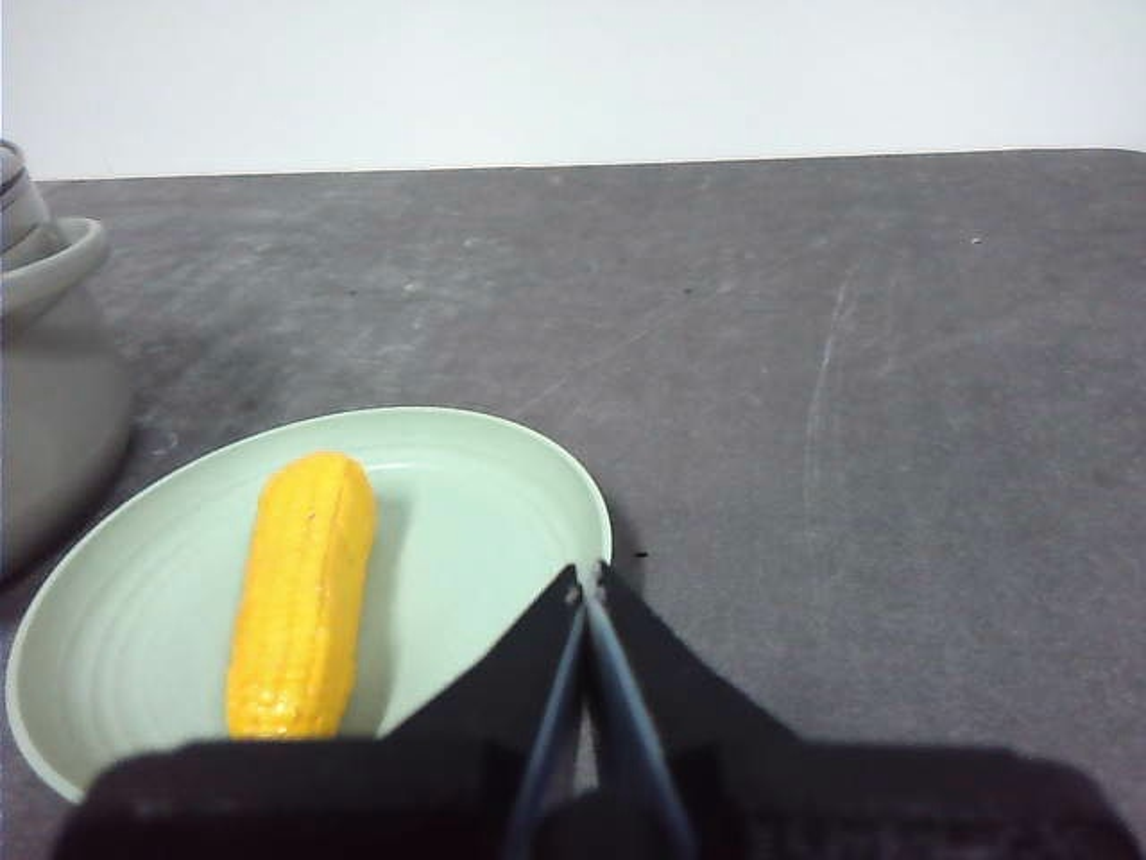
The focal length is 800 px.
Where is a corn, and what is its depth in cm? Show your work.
Position in the image: (296, 626)
Endpoints: (244, 589), (360, 605)
Size in the image = √((360 − 244)² + (605 − 589)²) = 117 px
True size ≈ 3.7 cm
Distance = focal length × true size ÷ size in the image = 800 × 3.7 ÷ 117 = 25.3 cm
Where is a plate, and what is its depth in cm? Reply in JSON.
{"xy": [487, 509], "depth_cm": 33.3}
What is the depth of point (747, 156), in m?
0.74
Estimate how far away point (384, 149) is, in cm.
79.2
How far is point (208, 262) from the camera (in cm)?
61.7
